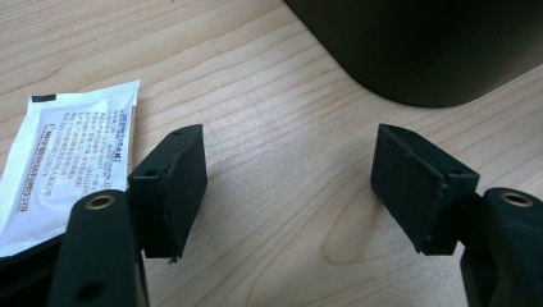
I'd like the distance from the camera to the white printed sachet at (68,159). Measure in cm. 10.2 cm
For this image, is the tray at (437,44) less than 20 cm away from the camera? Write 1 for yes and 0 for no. 1
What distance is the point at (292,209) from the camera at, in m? 0.099 m
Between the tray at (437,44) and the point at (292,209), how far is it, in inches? 2.9 in
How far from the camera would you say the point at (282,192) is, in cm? 10.2 cm
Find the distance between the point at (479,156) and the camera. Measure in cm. 10.9 cm
